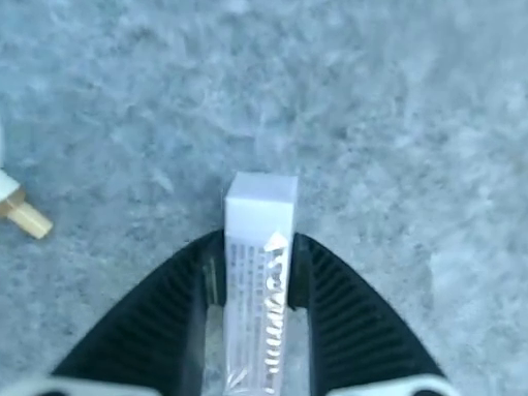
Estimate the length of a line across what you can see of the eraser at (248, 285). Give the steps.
Actual size: about 1.5 cm
Opposite edges: (227, 284), (287, 289)
Size in pixels = sqrt((287 - 227)^2 + (289 - 284)^2) = 60 px
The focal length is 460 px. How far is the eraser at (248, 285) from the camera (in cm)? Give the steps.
Distance from the camera = focal length * actual size / size in pixels = 460 * 1.5 / 60 = 11.5 cm
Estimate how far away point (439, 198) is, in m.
0.128
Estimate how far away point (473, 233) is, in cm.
13.2
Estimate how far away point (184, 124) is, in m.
0.121
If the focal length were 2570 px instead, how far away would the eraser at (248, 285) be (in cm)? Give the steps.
Distance from the camera = focal length * actual size / size in pixels = 2570 * 1.5 / 60 = 64.2 cm
